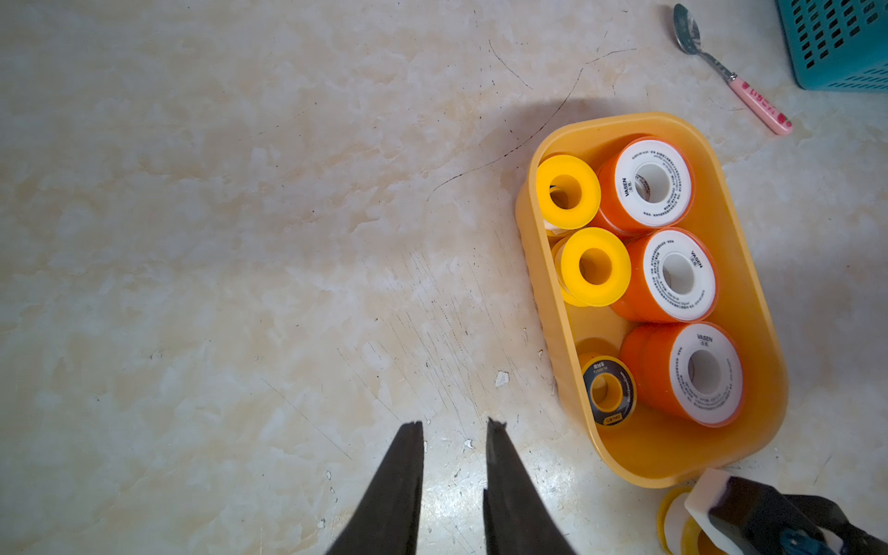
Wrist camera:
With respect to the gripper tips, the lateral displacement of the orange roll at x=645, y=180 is 0.165 m to the right.
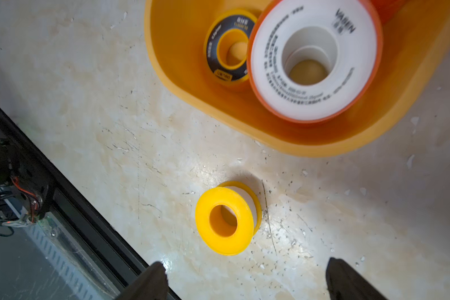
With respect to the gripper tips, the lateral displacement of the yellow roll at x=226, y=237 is 0.020 m to the left.
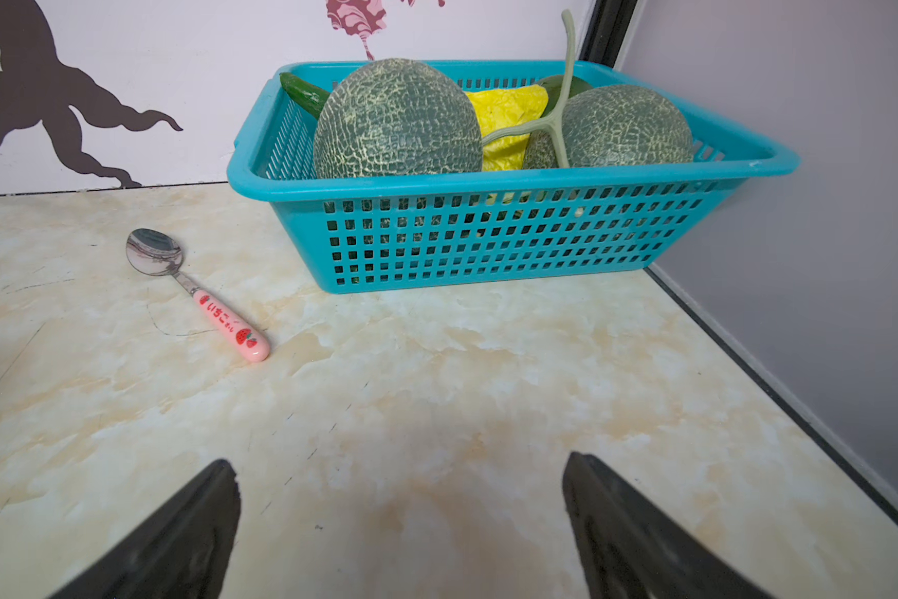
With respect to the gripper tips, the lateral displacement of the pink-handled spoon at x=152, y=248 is 0.216 m to the left.
